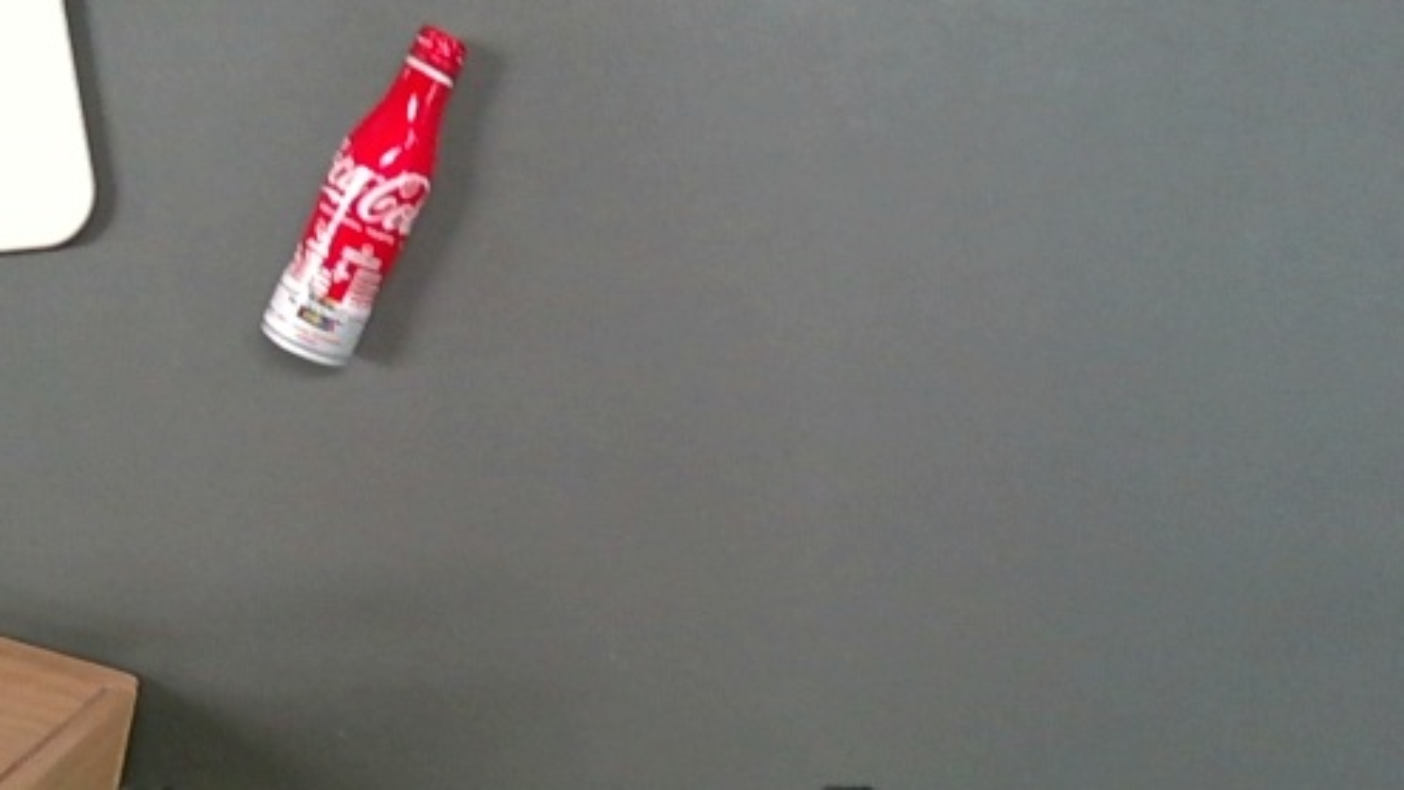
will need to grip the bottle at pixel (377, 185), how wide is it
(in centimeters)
4.8cm or so.
